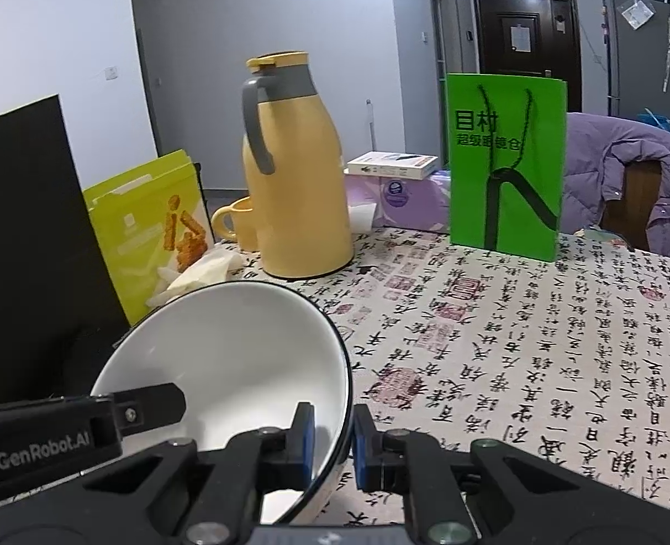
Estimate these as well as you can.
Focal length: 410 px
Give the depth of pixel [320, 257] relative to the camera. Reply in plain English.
I'd estimate 1.9 feet.
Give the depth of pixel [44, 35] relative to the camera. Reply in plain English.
I'd estimate 5.6 feet.
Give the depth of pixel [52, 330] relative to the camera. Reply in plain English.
I'd estimate 1.3 feet.
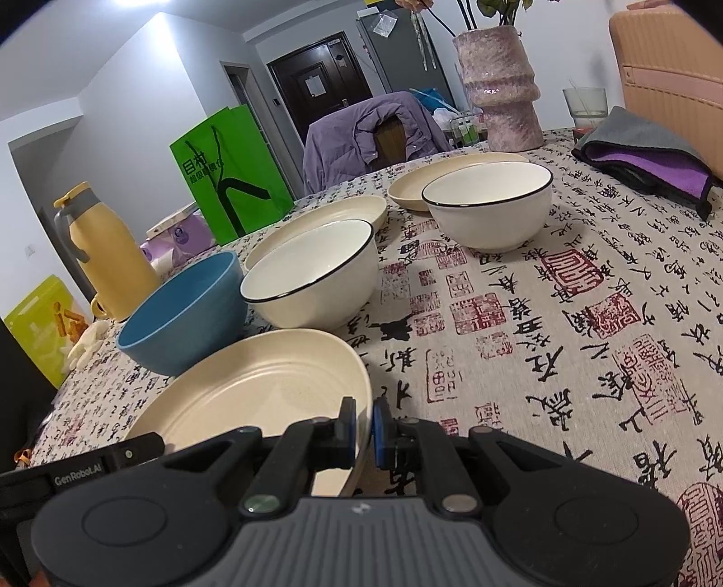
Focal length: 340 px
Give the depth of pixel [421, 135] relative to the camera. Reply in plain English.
I'd estimate 3.5 feet.
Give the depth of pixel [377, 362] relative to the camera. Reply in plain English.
I'd estimate 0.7 feet.
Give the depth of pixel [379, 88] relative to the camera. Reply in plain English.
I'd estimate 12.8 feet.
